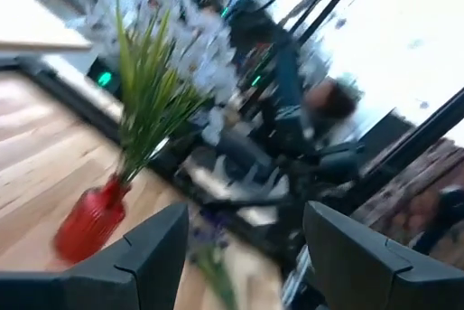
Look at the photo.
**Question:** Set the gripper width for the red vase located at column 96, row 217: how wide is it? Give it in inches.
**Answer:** 2.2

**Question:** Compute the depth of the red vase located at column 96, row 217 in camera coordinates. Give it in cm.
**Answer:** 34.0

